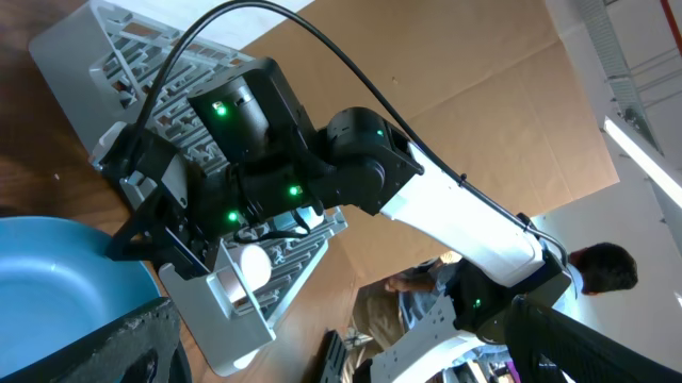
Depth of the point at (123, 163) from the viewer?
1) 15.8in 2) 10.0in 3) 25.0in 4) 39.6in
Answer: 2) 10.0in
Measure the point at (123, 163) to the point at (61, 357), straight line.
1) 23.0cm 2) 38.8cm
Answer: 1) 23.0cm
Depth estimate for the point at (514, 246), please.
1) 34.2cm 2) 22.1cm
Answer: 1) 34.2cm
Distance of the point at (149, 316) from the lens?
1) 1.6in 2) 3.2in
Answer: 2) 3.2in
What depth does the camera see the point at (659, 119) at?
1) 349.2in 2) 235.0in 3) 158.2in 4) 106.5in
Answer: 4) 106.5in
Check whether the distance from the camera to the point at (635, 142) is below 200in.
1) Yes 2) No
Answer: 1) Yes
